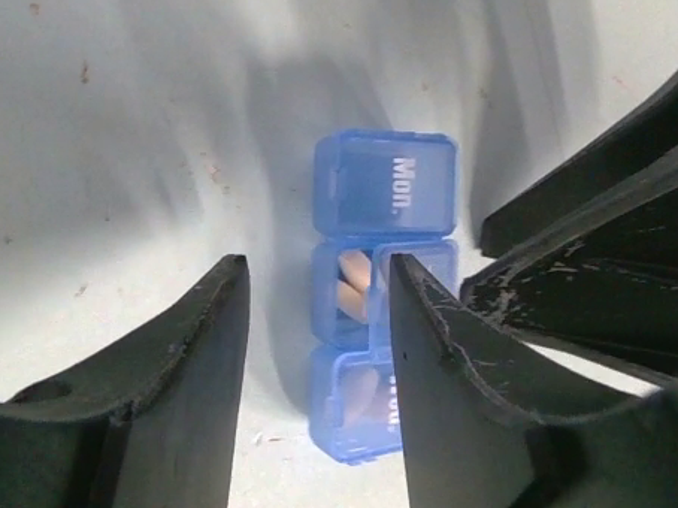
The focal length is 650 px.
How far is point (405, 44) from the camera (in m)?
0.198
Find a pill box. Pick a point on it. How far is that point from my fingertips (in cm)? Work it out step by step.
Where the fingertips would meet: pixel (317, 274), depth ~ 14.9 cm
Pill box: pixel (357, 437), depth ~ 16.2 cm
Ahead = object depth - fingertip depth = 16.2 - 14.9 = 1.3 cm
Right of the fingertips ~ 1.0 cm
Down from the fingertips ~ 4.3 cm
Total distance = sqrt(ahead**2 + right**2 + down**2) = sqrt(1.3**2 + 1.0**2 + 4.3**2) = 4.6 cm
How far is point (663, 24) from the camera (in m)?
0.264
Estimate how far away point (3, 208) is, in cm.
14.2
